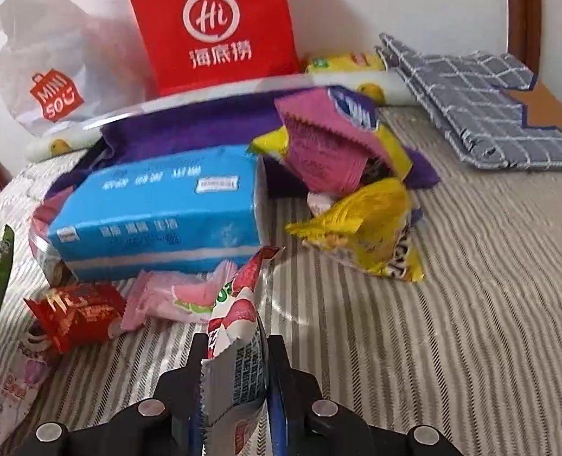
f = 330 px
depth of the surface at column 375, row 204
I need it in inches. 7.0 in
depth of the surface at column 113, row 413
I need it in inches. 5.9 in
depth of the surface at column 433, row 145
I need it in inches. 13.9 in
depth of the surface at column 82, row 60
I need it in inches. 15.9 in
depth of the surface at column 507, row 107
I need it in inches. 14.4 in
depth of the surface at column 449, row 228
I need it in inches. 9.5 in
